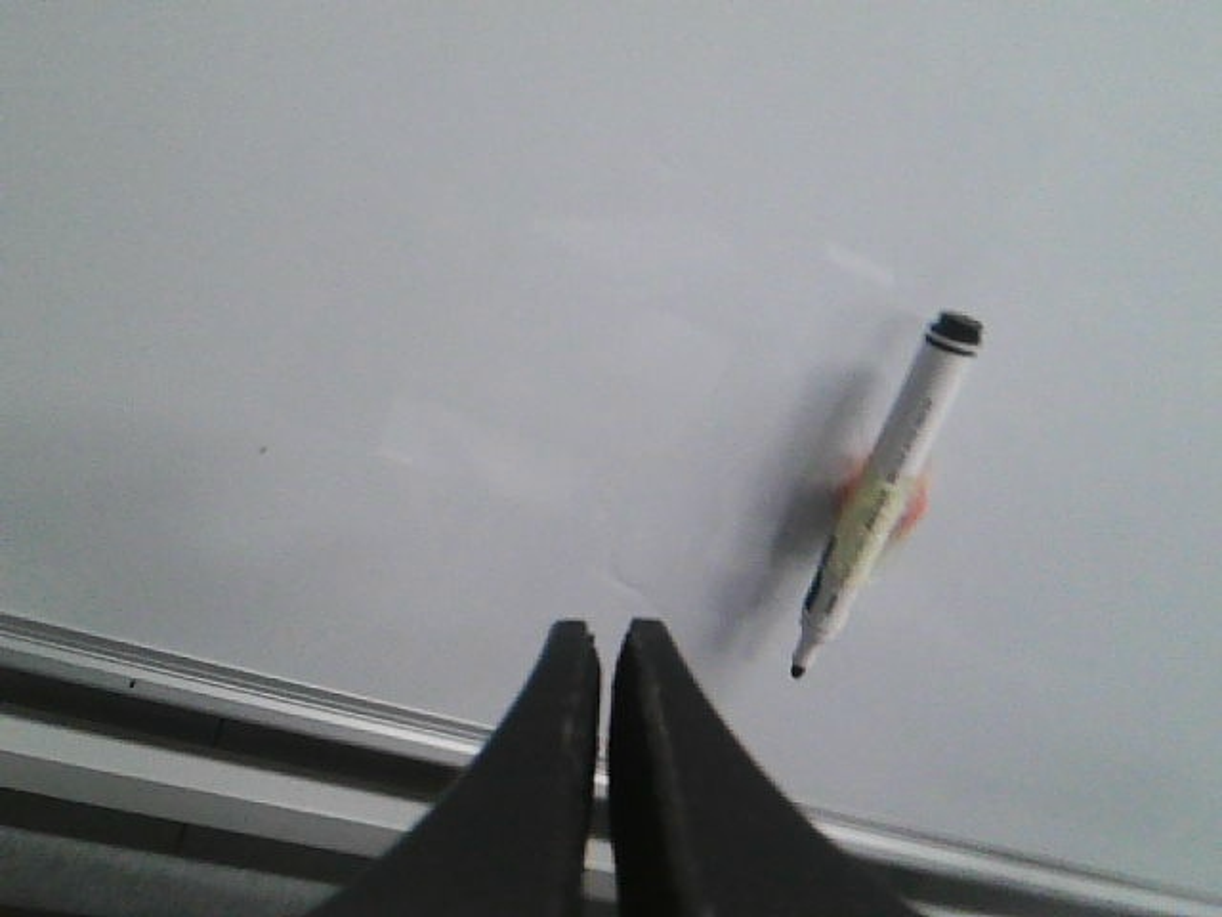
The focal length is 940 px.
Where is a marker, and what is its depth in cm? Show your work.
Position in the image: (871, 514)
Edge pixels: (794, 678), (966, 315)
Apparent size = sqrt((966 - 794)^2 + (678 - 315)^2) = 402 px
Actual size: about 13.1 cm
Depth = focal length * actual size / apparent size = 940 * 13.1 / 402 = 30.6 cm
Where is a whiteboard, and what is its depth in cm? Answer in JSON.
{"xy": [440, 329], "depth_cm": 26.0}
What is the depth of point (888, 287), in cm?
26.8
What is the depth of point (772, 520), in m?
0.304
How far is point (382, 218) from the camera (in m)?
0.244
